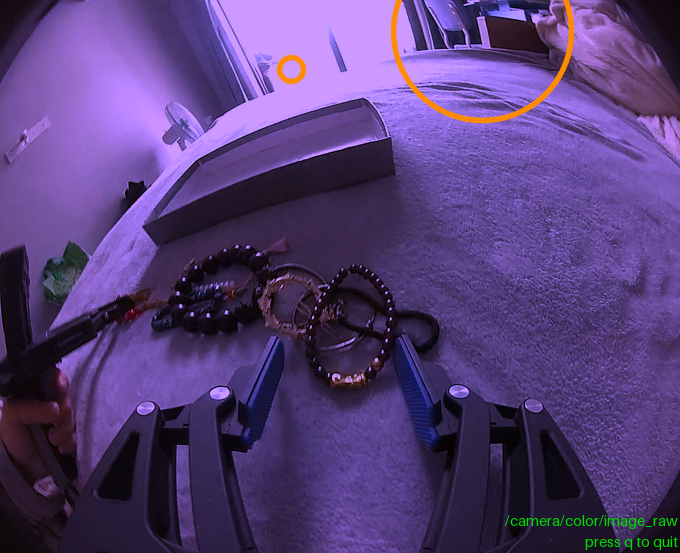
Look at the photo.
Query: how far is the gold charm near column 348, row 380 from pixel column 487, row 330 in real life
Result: 7.0 centimeters
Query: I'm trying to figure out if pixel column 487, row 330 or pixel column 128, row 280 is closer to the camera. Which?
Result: pixel column 487, row 330
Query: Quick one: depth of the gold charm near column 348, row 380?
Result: 11.2 centimeters
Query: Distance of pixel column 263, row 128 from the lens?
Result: 34.3 centimeters
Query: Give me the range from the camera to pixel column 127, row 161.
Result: 116.9 centimeters
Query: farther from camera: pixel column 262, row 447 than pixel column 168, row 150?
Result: no
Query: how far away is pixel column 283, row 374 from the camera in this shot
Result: 12.6 centimeters
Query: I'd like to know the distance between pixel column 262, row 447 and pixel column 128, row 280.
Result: 28.4 centimeters
